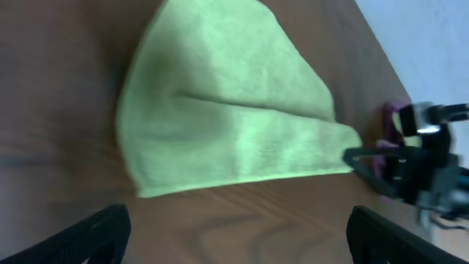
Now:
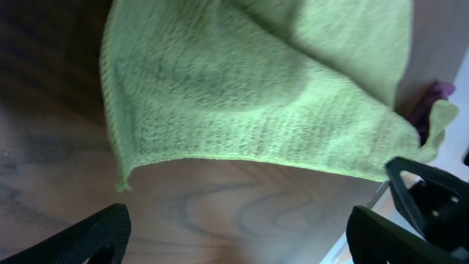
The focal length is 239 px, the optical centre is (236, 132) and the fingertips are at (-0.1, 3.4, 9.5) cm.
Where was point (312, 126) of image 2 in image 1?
[265, 147]
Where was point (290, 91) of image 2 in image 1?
[234, 128]
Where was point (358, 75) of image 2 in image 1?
[291, 108]
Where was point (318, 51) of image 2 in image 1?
[249, 102]
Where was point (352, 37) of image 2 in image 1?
[270, 89]
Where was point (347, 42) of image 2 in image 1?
[269, 92]
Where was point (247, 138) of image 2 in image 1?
[221, 168]
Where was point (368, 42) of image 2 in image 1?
[287, 88]
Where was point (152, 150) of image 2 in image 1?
[159, 186]
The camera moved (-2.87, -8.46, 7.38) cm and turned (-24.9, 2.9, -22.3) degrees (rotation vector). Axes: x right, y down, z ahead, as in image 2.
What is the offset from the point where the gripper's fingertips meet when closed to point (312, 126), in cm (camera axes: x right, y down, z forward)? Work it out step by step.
In image 1: (265, 147)
Lens distortion: small
Without the rotation = (265, 147) rotated by (24.9, -2.9, 22.3) degrees = (267, 50)
Disparity in y = 50 − 126 = -76 px
Pixels from centre = 50 − 132 = -82 px
Depth = (focal length × move down − pixels from centre × move ahead) ÷ disparity = (239 × (-8.46) − (-82) × 7.38) ÷ (-76) = (-2021.94 − (-605.16)) ÷ (-76) = -1416.78 ÷ (-76) = 18.6 cm
Right of the camera = (x − centre x) × depth ÷ focal length = (312 − 236) × 18.6 ÷ 239 = 5.9 cm
Down from the camera = (y − centre y) × depth ÷ focal length = (126 − 132) × 18.6 ÷ 239 = -0.5 cm
From the fingertips = (right, down, depth) − fingertips = (5.9, -0.5, 18.6) − (-0.1, 3.4, 9.5) = (6.0, -3.9, 9.1) cm
Between the fingers? no
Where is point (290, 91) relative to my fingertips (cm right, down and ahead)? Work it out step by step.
In image 1: (234, 128)
Lens distortion: small
Without the rotation = (234, 128) rotated by (24.9, -2.9, 22.3) degrees = (245, 16)
Disparity in y = 16 − 91 = -75 px
Pixels from centre = 16 − 132 = -116 px
Depth = (focal length × move down − pixels from centre × move ahead) ÷ disparity = (239 × (-8.46) − (-116) × 7.38) ÷ (-75) = (-2021.94 − (-856.08)) ÷ (-75) = -1165.86 ÷ (-75) = 15.5 cm
Right of the camera = (x − centre x) × depth ÷ focal length = (290 − 236) × 15.5 ÷ 239 = 3.5 cm
Down from the camera = (y − centre y) × depth ÷ focal length = (91 − 132) × 15.5 ÷ 239 = -2.7 cm
From the fingertips = (right, down, depth) − fingertips = (3.5, -2.7, 15.5) − (-0.1, 3.4, 9.5) = (3.6, -6.1, 6.0) cm
Between the fingers? no
